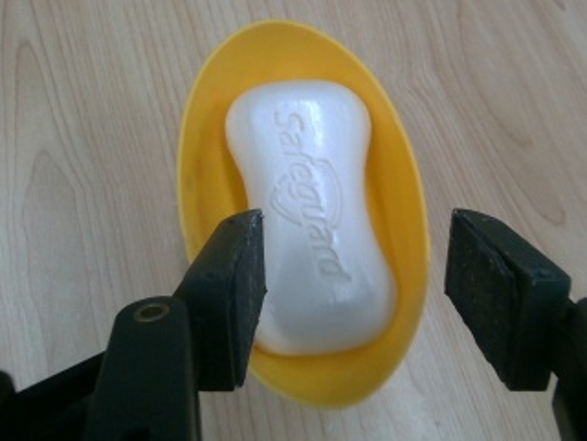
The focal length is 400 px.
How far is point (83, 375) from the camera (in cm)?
6.2
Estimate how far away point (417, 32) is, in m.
0.213
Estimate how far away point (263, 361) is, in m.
0.114
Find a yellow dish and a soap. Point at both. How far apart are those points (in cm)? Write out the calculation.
Yellow dish: at (204, 166), depth ≈ 14.0 cm
Soap: at (314, 201), depth ≈ 12.2 cm
Gap across the image ≈ 4.1 cm
Depth gap = 14.0 - 12.2 = 1.8 cm
Distance = sqrt(gap across the image^2 + depth gap^2) = sqrt(4.1^2 + 1.8^2) = 4.5 cm
